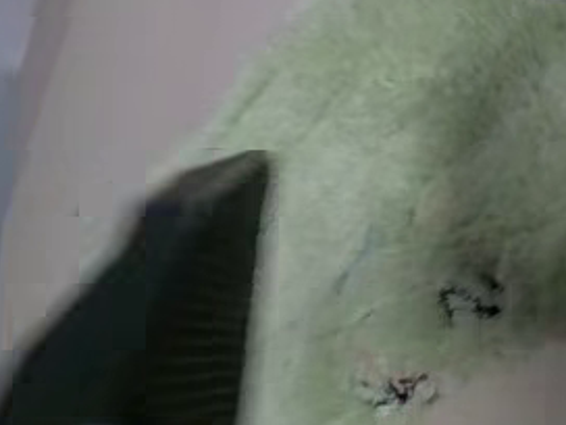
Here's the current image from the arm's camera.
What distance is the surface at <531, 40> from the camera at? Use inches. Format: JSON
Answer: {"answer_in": 4.4}
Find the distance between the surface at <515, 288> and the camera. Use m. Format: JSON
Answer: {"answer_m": 0.113}
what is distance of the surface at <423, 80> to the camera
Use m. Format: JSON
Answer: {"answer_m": 0.138}
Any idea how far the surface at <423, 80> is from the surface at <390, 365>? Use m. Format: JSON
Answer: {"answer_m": 0.049}
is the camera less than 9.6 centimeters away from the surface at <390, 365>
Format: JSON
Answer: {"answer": false}
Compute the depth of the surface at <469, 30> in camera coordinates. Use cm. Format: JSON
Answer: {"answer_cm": 12.7}
